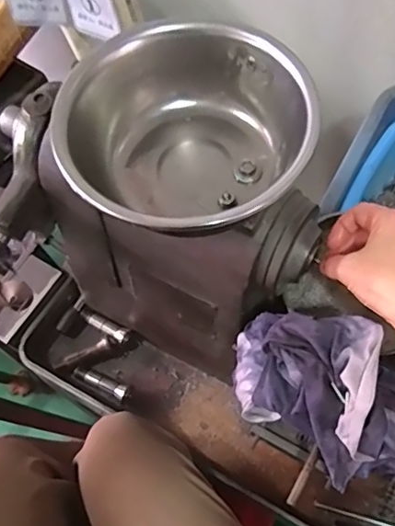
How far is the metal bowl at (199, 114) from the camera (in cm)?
38.5
